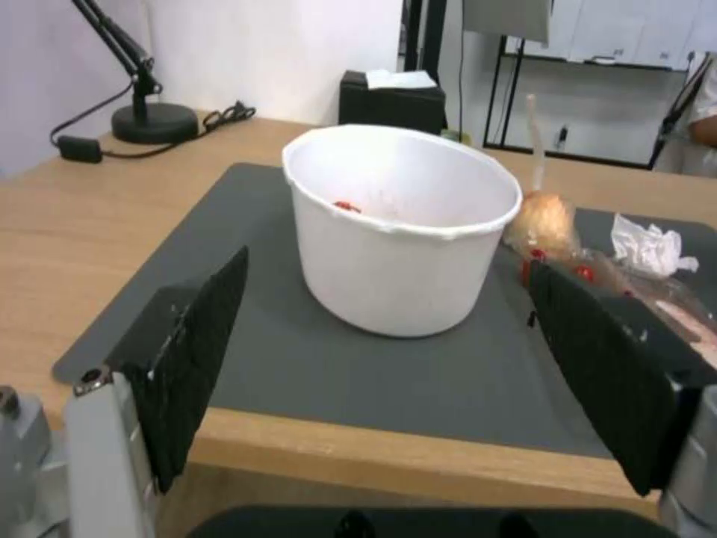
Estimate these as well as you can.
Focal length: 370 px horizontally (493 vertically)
Query: Compute the depth of pixel <496, 121> in camera coordinates.
Options: 0.99 meters | 1.67 meters | 0.59 meters | 2.83 meters
Result: 2.83 meters
Query: In terms of depth, which comes first from the camera: pixel <611, 107> or pixel <666, 482>?
Options: pixel <611, 107> | pixel <666, 482>
Result: pixel <666, 482>
Query: If I'm looking through this camera, how far away is pixel <556, 90>?
Options: 1.22 meters | 2.82 meters | 1.85 meters | 4.28 meters
Result: 2.82 meters
